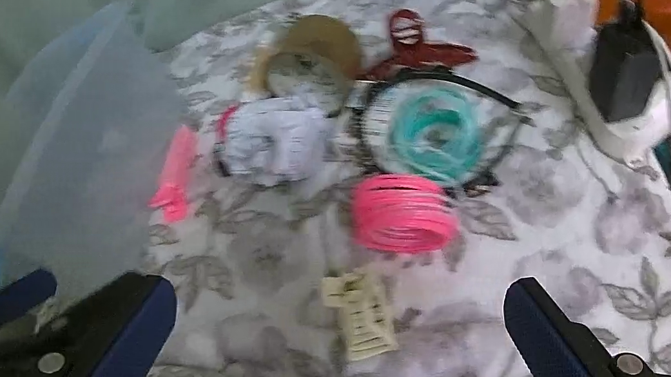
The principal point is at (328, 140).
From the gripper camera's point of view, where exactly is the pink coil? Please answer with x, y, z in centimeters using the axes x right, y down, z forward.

4.0, 3.2, 23.3

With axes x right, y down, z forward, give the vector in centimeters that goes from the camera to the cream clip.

1.6, 9.9, 23.5

